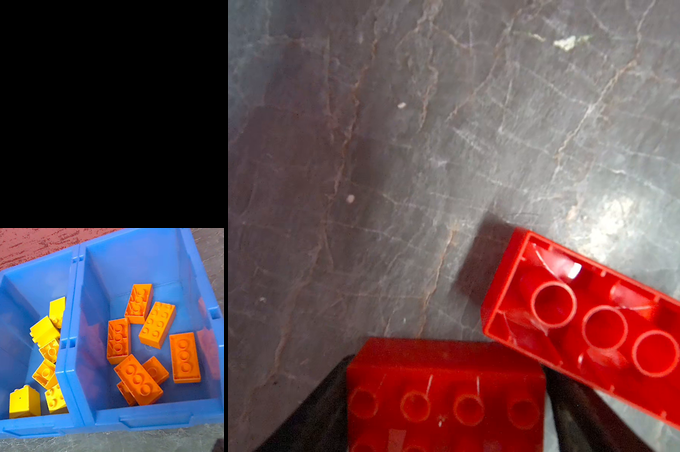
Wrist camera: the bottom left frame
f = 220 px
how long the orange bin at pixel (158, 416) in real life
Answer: Around 25.3 centimetres
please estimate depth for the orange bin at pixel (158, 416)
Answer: Around 22.0 centimetres
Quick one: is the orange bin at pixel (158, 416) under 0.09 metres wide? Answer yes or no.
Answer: No
